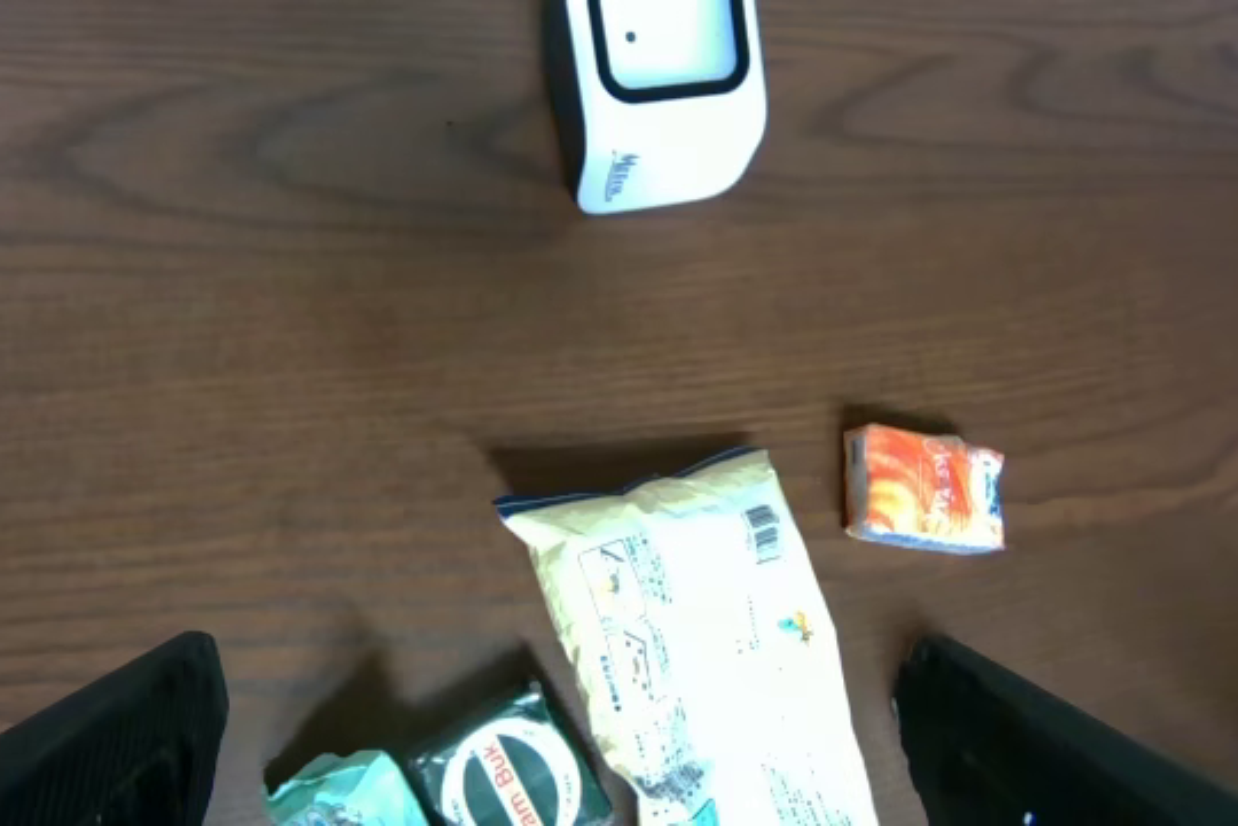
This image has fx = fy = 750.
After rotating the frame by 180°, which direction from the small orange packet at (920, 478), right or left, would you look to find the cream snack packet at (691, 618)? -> right
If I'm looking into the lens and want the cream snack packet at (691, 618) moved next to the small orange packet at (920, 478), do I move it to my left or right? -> left
